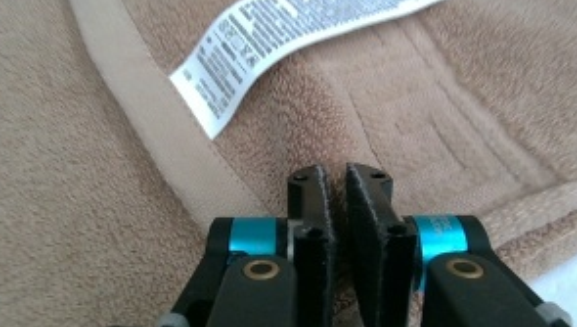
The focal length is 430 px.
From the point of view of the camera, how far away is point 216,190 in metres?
0.147

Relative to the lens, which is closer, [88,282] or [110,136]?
[88,282]

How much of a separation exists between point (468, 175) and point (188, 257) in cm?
9.5

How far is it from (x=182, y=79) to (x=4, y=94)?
0.077 meters

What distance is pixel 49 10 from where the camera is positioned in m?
0.211

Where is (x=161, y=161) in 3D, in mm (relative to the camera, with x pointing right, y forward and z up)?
(-47, 160, 1)

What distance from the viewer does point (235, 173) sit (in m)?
0.152

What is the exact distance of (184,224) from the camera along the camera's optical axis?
0.457ft

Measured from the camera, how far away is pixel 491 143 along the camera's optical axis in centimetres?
15.3

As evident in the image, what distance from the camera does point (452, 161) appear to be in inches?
5.82

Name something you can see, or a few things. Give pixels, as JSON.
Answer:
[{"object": "white care label", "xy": [298, 26]}]

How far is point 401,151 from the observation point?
149 mm

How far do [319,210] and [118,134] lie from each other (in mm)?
112

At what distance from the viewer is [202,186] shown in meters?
0.149

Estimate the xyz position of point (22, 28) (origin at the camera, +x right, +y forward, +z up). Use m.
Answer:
(-0.126, 0.204, 0.064)

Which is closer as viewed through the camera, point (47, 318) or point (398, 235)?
point (398, 235)

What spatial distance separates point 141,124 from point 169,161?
0.022m

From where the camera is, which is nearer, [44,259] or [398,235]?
[398,235]
